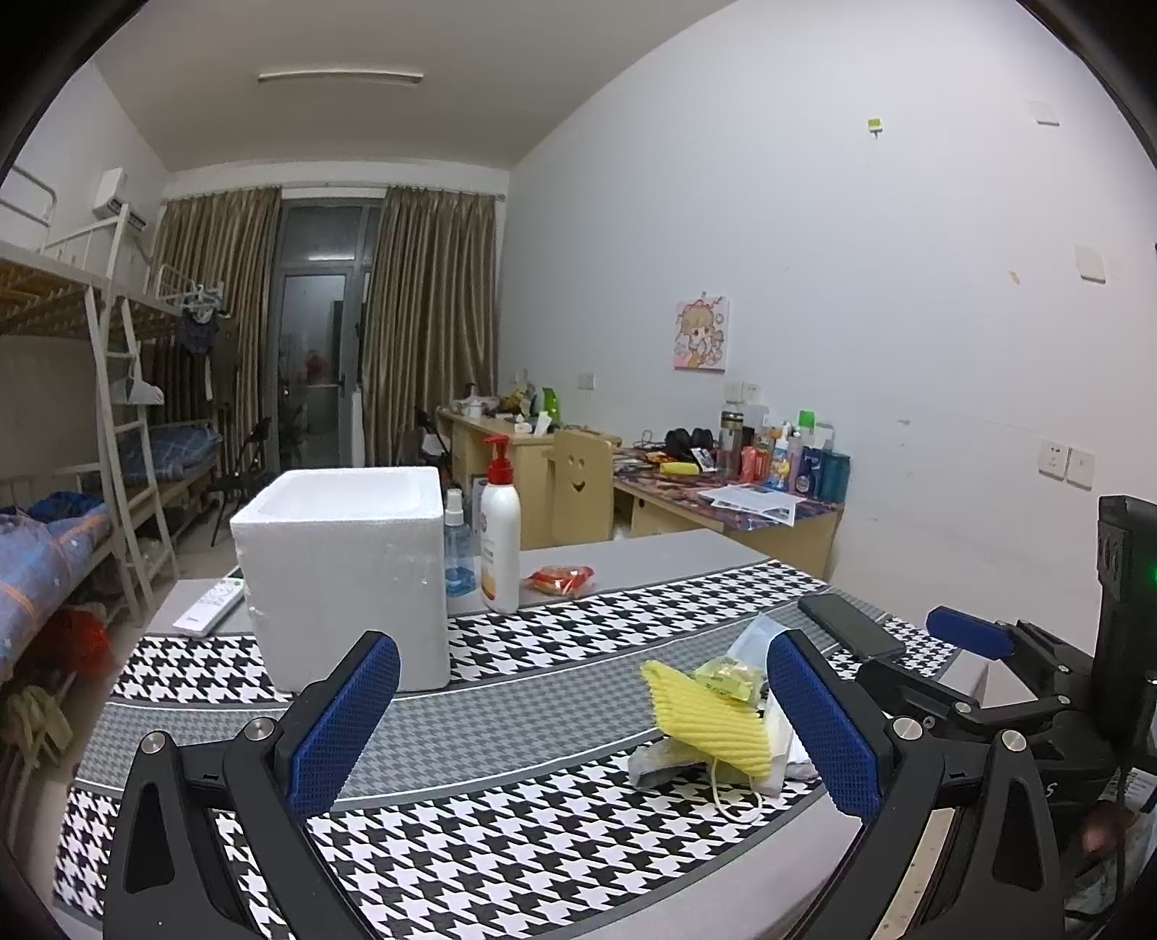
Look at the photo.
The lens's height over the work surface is 0.26 meters.
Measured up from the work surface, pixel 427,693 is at 0.00 meters.
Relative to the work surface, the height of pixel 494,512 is 0.12 meters.
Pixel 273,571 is 0.12 meters above the work surface.
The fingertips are 0.19 meters off the work surface.
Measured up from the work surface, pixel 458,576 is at 0.02 meters.
